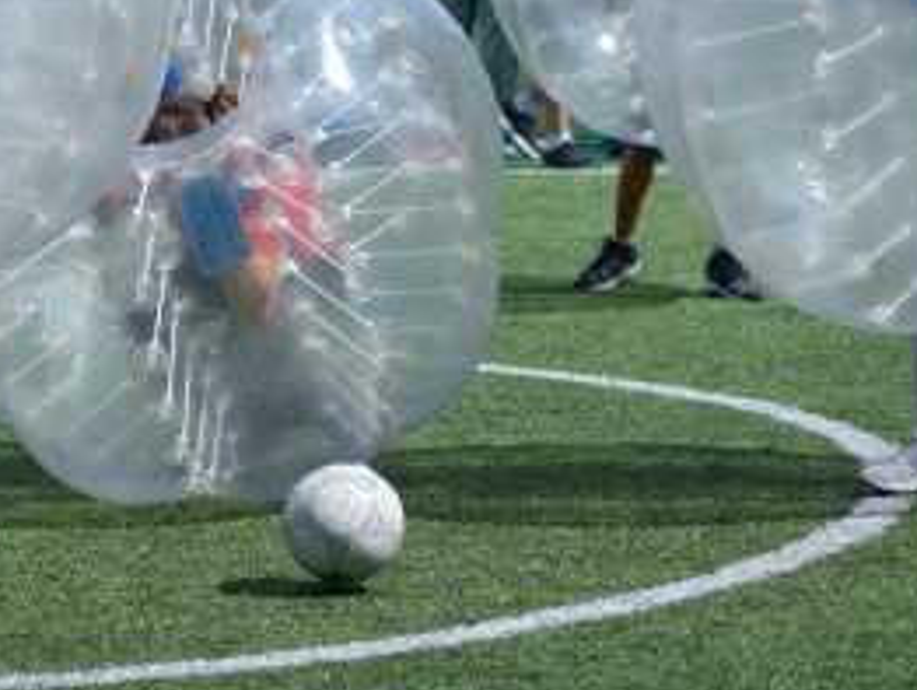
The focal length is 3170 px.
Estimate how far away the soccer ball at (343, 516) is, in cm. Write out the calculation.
Endpoints: (280, 522), (406, 522)
True size ≈ 26.5 cm
Size in pixels = 406 - 280 = 126 px
Distance = focal length × true size / size in pixels = 3170 × 26.5 / 126 = 666.7 cm
